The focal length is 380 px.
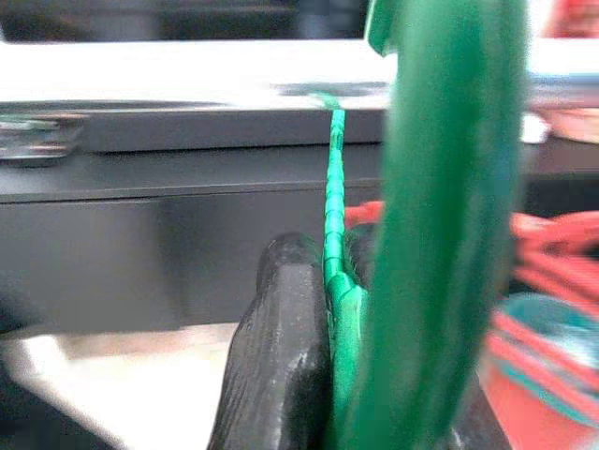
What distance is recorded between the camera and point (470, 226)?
1.92 inches

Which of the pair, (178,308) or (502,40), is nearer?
(502,40)

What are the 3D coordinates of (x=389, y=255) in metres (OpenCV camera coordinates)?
(0.012, 0.004, 0.055)

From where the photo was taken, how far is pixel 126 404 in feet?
2.950

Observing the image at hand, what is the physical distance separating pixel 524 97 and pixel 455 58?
0.011 meters

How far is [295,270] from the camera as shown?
70mm

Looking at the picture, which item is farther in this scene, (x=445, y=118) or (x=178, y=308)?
(x=178, y=308)

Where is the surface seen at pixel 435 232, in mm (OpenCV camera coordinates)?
(17, 1, 50)

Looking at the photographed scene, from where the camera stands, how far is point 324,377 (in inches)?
2.45

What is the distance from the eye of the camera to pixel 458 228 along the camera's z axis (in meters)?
0.049

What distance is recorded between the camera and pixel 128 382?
3.097ft

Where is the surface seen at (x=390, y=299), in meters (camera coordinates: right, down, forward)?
(0.012, 0.011, 0.055)

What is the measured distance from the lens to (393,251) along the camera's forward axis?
54 millimetres

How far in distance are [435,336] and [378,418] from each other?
0.017 meters

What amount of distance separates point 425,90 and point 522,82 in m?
0.012

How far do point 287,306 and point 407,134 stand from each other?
3.3 centimetres

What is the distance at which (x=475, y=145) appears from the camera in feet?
0.153

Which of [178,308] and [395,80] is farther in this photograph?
[178,308]

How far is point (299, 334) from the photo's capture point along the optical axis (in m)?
0.061
